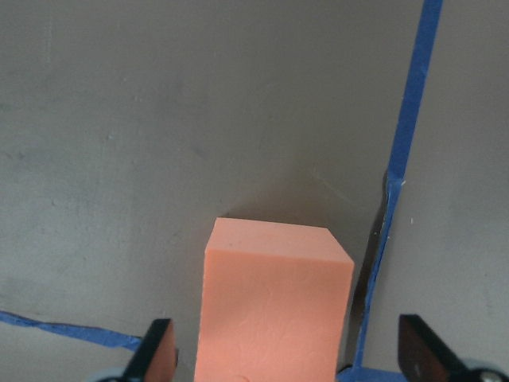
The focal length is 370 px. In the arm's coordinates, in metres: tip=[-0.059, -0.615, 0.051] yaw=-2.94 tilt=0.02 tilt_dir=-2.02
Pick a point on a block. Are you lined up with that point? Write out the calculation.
Block: at (274, 311)
Where the gripper would land: (283, 325)
Error right in the image ≈ -0.004 m
Error up in the image ≈ 0.011 m
Image right, in the arm's axes = (cos(yaw), sin(yaw)) = (cos(-2.94), sin(-2.94)) = (-0.980, -0.200)
Image up, in the arm's axes = (-sin(yaw), cos(yaw)) = (0.200, -0.980)
Move = error right * image right + error up * image up = -0.004 * (-0.980, -0.200) + 0.011 * (0.200, -0.980) = (0.006, -0.010) m
Target = tip + move = (-0.059, -0.615) + (0.006, -0.010) = (-0.053, -0.625) m
Length of the move = sqrt(0.006^2 + (-0.010)^2) = 0.012 m
Lined up (within 0.02 m)? 0.012 < 0.02, so yes
